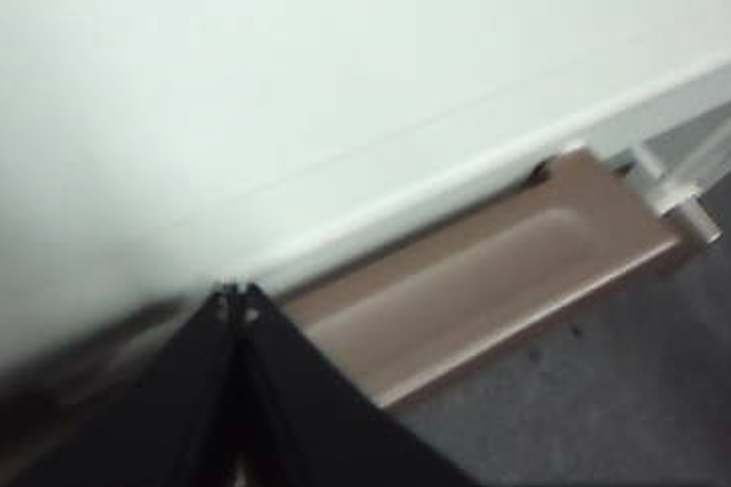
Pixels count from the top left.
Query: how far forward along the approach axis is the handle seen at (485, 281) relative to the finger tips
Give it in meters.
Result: Around 0.043 m to go.
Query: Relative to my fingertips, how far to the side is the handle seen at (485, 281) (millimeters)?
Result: 44 mm right, roughly.
